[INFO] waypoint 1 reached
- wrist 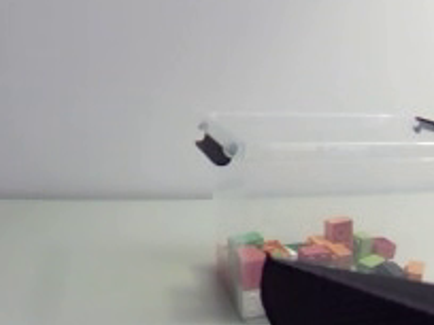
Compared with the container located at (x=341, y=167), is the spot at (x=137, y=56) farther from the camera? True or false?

true

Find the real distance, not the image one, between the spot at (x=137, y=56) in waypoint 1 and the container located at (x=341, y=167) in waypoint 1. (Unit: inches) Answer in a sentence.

Measured in 3D, the distance from the spot at (x=137, y=56) in waypoint 1 to the container located at (x=341, y=167) in waypoint 1 is 18.2 inches.

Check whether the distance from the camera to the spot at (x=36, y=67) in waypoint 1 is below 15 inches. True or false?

false

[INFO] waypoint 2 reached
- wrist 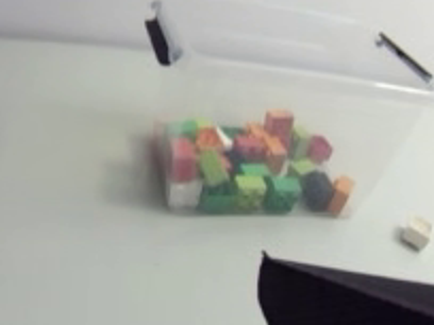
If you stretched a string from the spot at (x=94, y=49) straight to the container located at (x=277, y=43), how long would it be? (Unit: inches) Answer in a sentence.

A string stretched from the spot at (x=94, y=49) to the container located at (x=277, y=43) would measure 13.1 inches.

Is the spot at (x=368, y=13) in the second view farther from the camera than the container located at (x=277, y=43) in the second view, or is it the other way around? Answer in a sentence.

As for the spot at (x=368, y=13) in the second view and the container located at (x=277, y=43) in the second view, the farther away is the spot at (x=368, y=13) in the second view.

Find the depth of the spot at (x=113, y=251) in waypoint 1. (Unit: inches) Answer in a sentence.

The spot at (x=113, y=251) in waypoint 1 sits 23.2 inches from the camera.

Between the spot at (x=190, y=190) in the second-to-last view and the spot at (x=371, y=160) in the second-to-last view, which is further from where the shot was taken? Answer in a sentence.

Of the spot at (x=371, y=160) in the second-to-last view and the spot at (x=190, y=190) in the second-to-last view, the one farther from the camera is the spot at (x=190, y=190) in the second-to-last view.

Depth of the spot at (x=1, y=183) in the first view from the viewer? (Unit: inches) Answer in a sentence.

Looking through the camera, the spot at (x=1, y=183) in the first view is about 30.0 inches away.

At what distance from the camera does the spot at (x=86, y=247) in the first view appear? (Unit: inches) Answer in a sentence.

The z-distance from the camera to the spot at (x=86, y=247) in the first view is 23.4 inches.

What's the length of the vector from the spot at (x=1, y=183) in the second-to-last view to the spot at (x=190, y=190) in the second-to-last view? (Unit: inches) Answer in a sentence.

The vector from the spot at (x=1, y=183) in the second-to-last view to the spot at (x=190, y=190) in the second-to-last view has a length of 12.9 inches.

